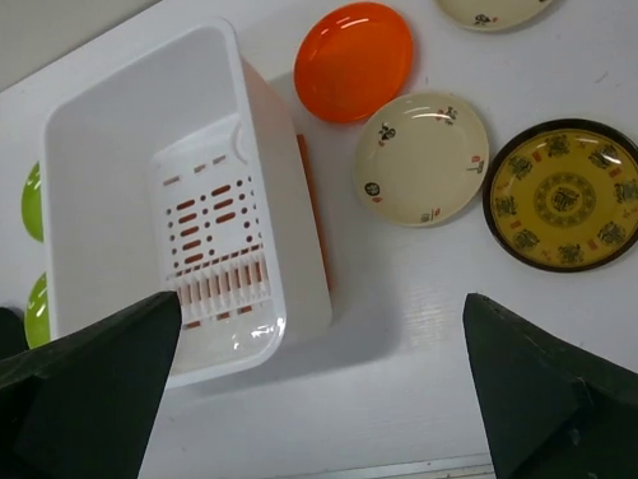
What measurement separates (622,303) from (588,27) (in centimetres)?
28.1

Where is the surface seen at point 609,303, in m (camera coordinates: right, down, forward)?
(0.271, 0.060, 0.452)

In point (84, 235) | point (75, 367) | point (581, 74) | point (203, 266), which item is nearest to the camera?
point (75, 367)

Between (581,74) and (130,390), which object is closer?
(130,390)

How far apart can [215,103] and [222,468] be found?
0.447 meters

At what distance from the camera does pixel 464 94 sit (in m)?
0.543

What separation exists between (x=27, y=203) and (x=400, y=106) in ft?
2.046

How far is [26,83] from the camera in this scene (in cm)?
89.2

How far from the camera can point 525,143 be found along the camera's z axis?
1.631 ft

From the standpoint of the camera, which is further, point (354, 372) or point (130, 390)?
point (354, 372)

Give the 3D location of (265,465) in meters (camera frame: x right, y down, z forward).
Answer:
(-0.062, 0.263, 0.581)

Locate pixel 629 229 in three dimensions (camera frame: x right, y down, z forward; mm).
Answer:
(286, -9, 445)

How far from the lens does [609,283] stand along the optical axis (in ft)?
1.491

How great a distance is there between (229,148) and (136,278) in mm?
201

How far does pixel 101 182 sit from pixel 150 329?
556 millimetres

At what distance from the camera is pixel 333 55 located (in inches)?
24.33

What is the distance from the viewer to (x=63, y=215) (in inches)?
22.48

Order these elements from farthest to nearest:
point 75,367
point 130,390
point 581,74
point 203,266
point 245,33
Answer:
1. point 245,33
2. point 203,266
3. point 581,74
4. point 130,390
5. point 75,367

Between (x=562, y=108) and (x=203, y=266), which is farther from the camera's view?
(x=203, y=266)

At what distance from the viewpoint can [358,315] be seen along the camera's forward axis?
55.9cm

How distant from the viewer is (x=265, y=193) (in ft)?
1.435

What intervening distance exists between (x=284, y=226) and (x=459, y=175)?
0.655ft

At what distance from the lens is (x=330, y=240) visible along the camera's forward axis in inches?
23.12
